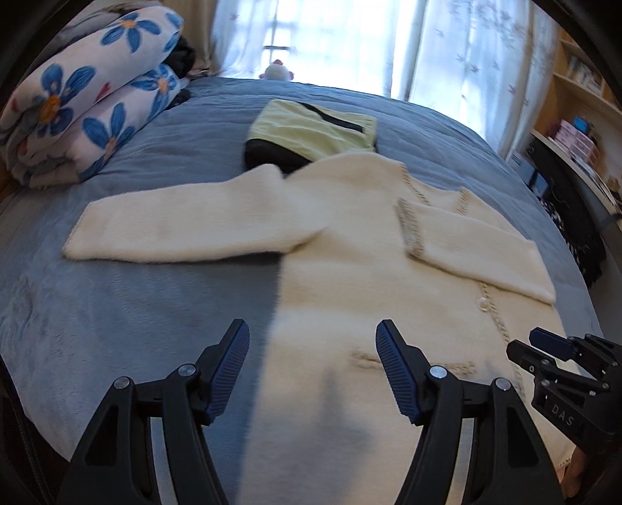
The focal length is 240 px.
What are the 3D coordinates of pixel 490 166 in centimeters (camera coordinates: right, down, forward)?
(68.0, -36.3, 64.8)

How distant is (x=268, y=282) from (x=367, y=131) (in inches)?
16.38

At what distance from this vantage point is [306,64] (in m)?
0.959

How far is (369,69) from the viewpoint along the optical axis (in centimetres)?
92.0

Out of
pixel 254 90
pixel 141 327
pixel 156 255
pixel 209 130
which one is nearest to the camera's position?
pixel 141 327

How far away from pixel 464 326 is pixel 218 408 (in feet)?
0.902

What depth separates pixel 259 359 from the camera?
203 millimetres

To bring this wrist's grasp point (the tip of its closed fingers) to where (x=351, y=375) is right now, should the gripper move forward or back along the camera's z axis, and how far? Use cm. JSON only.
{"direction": "forward", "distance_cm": 4.9}

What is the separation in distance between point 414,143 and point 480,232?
0.379 m

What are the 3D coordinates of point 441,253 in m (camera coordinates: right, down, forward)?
(0.195, -0.016, 0.315)

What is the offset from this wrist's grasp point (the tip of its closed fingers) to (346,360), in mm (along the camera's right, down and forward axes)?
(32, 47, 57)

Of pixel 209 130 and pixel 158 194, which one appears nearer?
pixel 158 194

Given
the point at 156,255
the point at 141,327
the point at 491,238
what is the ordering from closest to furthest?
the point at 141,327 → the point at 156,255 → the point at 491,238

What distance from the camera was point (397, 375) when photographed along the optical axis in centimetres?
8.4

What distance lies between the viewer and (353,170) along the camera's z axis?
0.389 m

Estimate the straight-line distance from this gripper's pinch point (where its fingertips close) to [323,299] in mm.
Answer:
113

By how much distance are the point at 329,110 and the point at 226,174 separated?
36.6 cm

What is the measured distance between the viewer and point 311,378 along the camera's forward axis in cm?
17.3

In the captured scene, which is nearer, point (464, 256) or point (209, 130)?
point (464, 256)

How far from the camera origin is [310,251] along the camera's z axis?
281 millimetres

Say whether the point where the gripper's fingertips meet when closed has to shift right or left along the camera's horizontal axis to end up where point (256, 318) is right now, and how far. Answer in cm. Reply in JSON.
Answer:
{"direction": "left", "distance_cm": 5.2}

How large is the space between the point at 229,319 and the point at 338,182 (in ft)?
0.898

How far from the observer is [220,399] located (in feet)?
0.228

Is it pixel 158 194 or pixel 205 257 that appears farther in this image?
pixel 158 194

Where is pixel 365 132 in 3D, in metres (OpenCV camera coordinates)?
(0.124, -0.289, 0.460)

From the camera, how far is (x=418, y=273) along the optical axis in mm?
281

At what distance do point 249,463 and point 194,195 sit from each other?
1.133 ft
